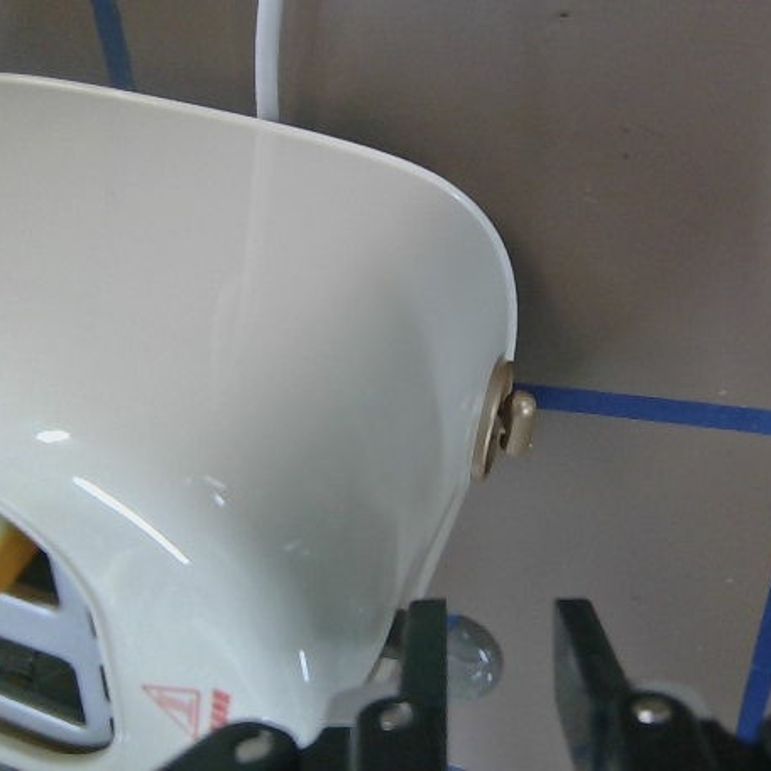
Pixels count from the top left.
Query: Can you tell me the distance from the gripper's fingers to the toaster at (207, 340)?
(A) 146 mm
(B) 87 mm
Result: B
